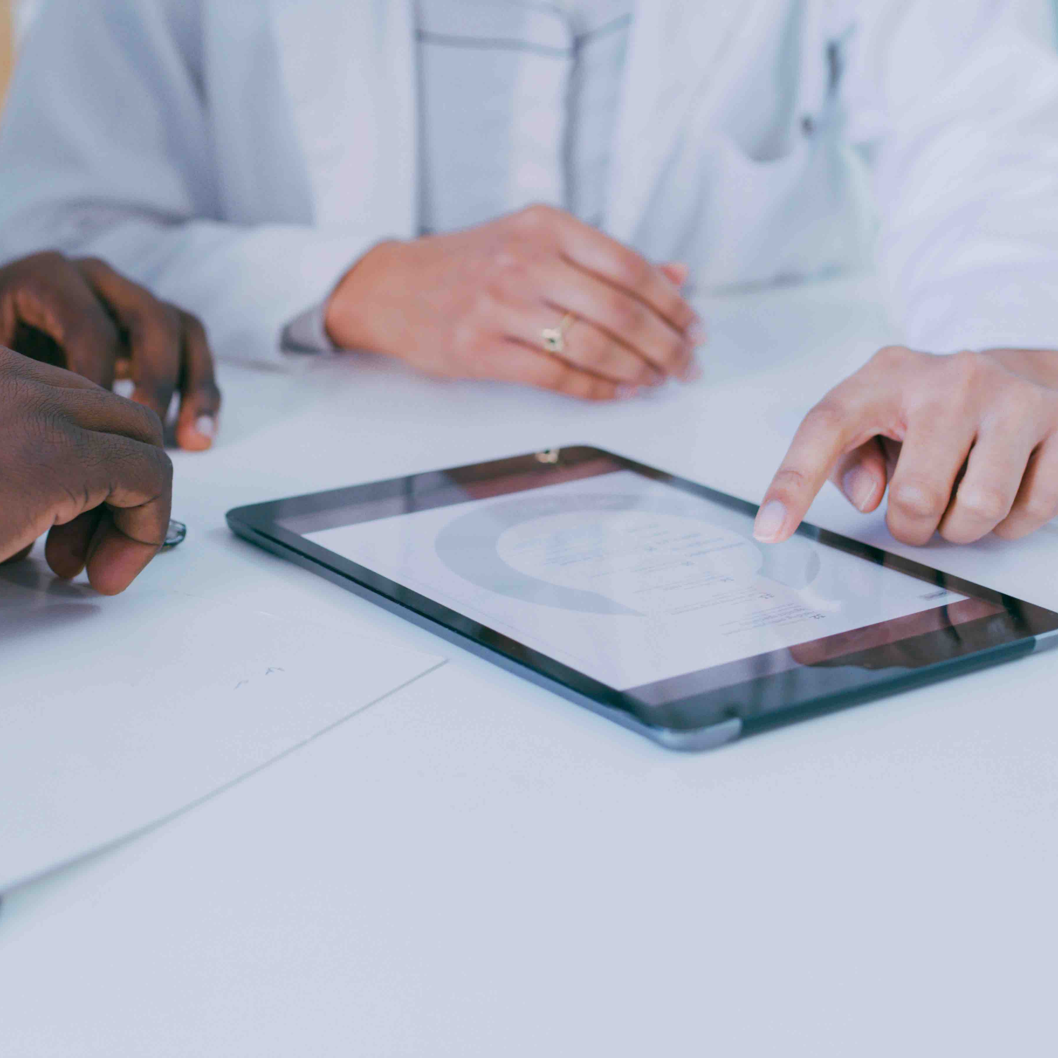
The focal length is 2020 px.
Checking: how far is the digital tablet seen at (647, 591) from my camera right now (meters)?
0.598 m, roughly.
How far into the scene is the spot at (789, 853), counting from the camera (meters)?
Its depth is about 0.482 m.
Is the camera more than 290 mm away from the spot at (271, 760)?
yep
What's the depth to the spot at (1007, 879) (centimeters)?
Maybe 47.4 cm.
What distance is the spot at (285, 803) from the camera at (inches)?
Roughly 19.6 in from the viewpoint.
